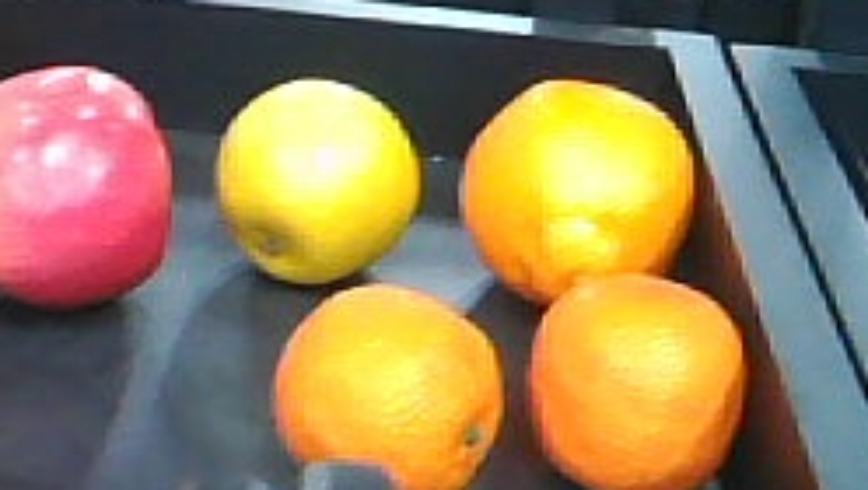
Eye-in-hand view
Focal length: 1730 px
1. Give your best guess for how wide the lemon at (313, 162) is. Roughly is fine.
0.08m
